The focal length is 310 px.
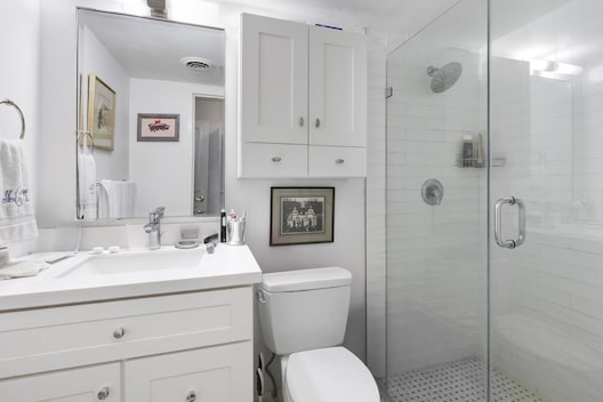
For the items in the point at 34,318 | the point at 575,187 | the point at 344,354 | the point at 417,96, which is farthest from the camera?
the point at 417,96

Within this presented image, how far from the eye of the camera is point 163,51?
160 centimetres

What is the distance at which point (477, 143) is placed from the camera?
4.54 ft

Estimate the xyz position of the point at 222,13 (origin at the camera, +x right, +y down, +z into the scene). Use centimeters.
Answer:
(-43, -103, 168)

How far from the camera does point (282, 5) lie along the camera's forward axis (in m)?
1.73

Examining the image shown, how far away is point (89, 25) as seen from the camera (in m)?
1.50

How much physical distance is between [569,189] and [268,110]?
1.33 m

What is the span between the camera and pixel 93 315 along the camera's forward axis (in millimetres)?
1001

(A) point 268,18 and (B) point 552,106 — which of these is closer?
(B) point 552,106

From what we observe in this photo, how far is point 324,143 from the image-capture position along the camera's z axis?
1.65 metres

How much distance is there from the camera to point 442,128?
62.6 inches

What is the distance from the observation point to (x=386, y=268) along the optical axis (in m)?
2.03

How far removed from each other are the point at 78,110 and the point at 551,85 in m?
2.12

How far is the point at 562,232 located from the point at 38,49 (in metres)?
2.41

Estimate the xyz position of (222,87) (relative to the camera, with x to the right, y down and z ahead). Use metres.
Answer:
(-0.43, -0.62, 1.67)

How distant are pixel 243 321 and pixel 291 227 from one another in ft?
2.45

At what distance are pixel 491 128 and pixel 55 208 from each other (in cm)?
201

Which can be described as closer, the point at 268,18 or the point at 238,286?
the point at 238,286

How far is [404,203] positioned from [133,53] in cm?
167

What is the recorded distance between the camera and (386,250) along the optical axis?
6.65ft

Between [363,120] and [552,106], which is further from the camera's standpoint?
[363,120]

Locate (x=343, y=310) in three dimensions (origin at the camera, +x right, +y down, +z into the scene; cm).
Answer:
(21, 55, 160)

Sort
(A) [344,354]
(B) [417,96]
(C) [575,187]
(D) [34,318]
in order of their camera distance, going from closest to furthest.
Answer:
1. (D) [34,318]
2. (C) [575,187]
3. (A) [344,354]
4. (B) [417,96]
